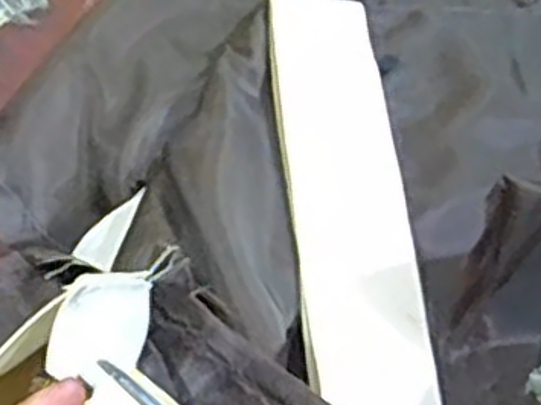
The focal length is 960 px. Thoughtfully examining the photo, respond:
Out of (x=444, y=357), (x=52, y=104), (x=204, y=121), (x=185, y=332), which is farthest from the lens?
(x=52, y=104)

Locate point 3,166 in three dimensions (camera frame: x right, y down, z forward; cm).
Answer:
(-20.4, -2.7, 73.1)

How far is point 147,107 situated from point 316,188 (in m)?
0.194

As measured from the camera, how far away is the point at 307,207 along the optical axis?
0.651 metres

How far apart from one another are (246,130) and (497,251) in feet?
0.698

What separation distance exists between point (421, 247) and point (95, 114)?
0.294 m

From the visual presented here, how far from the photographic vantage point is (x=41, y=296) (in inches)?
25.31

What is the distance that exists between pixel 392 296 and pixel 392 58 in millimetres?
216

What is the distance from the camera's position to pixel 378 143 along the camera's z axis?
2.254 feet

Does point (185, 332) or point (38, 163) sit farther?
point (38, 163)

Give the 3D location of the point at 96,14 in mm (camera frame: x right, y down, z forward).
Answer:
(-150, -163, 826)

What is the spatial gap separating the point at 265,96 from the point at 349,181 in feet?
0.358

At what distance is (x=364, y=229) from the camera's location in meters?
0.637

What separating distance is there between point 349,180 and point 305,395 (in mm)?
217

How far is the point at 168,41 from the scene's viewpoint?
2.686ft

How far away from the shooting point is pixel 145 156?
0.715m

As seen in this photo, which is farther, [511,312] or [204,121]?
[204,121]

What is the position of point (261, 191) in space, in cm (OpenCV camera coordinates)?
(-0.6, -0.8, 65.4)

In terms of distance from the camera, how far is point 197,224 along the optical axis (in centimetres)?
60.1

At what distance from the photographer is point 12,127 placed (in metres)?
0.755

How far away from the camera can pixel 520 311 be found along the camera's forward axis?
58.6 cm

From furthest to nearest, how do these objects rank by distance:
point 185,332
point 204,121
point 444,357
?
point 204,121
point 444,357
point 185,332

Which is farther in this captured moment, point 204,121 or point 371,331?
point 204,121
